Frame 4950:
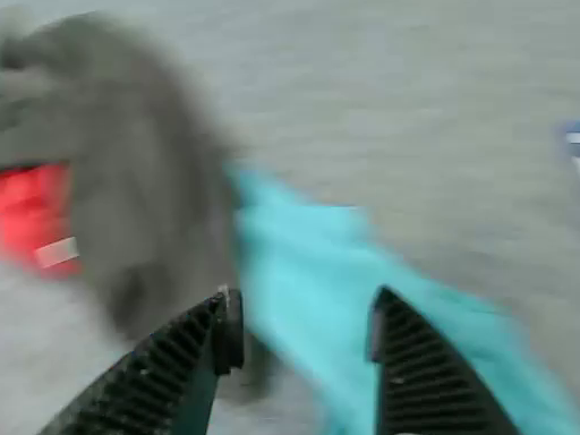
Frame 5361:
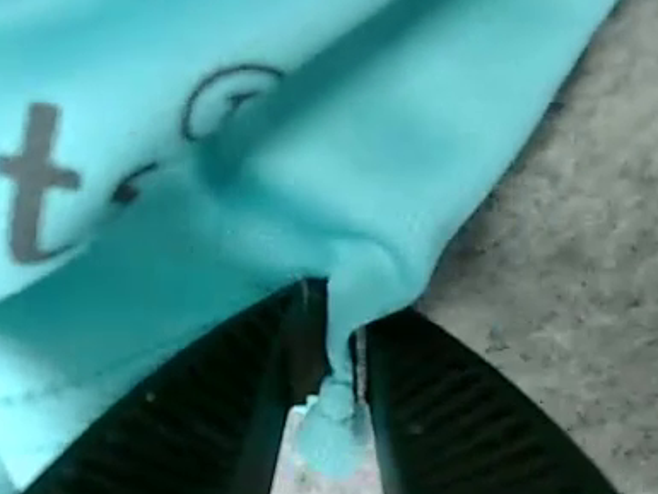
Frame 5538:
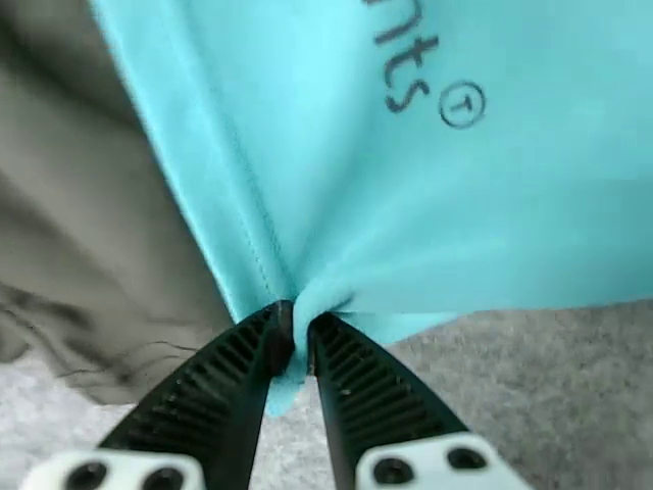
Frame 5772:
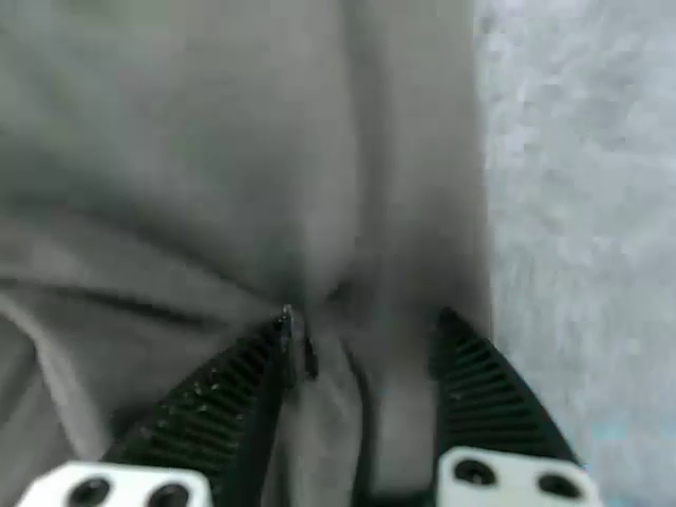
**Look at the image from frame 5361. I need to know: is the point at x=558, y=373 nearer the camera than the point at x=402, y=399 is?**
no

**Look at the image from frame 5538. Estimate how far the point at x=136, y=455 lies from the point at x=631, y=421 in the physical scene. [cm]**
15.1 centimetres

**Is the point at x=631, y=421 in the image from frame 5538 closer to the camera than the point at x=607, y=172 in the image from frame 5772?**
no

